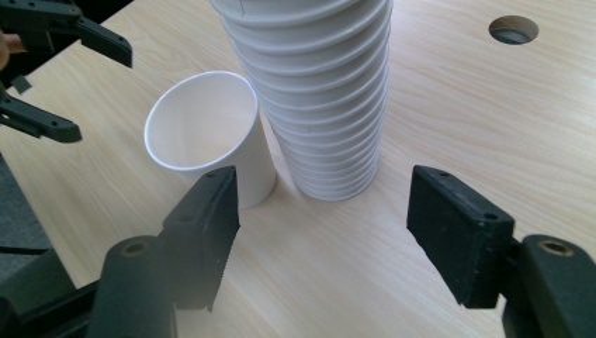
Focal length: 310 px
Q: Seen from the camera, which is farther off, the spot at pixel x=333, y=249 or the spot at pixel x=137, y=169?
A: Farther: the spot at pixel x=137, y=169
Q: Who is nearer to the camera, the spot at pixel x=218, y=80 or the spot at pixel x=276, y=158?
A: The spot at pixel x=218, y=80, it seems.
Q: Give me the depth of the spot at pixel x=342, y=110.
A: I'd say 7.0 inches.
Q: Between the spot at pixel x=141, y=175 and the spot at pixel x=218, y=80, what's the distance?
A: Estimated: 6.7 inches.
Q: Compute the norm of the vector from the spot at pixel x=137, y=169 to the spot at pixel x=475, y=272.
A: roughly 14.2 inches
Q: What's the range from the camera to the spot at pixel x=141, y=175?
A: It's about 13.6 inches away.
Q: What is the distance between the camera and the spot at pixel x=475, y=272?
A: It's 2.8 inches away.
Q: Find the distance between the spot at pixel x=333, y=249 and the spot at pixel x=342, y=110.
A: Estimated: 5.5 inches.
